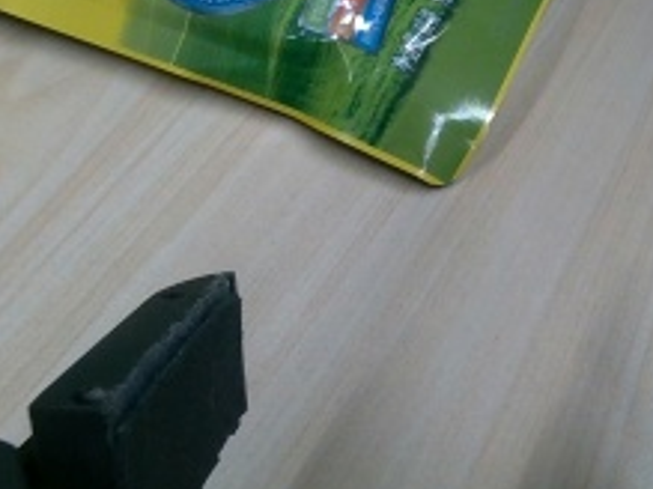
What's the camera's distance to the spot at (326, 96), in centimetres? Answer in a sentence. It's roughly 16.1 centimetres from the lens.
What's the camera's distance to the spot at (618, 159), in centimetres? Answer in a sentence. It's roughly 15.7 centimetres from the lens.
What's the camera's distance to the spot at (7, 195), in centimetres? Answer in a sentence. It's roughly 16.5 centimetres from the lens.
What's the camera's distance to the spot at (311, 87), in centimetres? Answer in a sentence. It's roughly 16.2 centimetres from the lens.
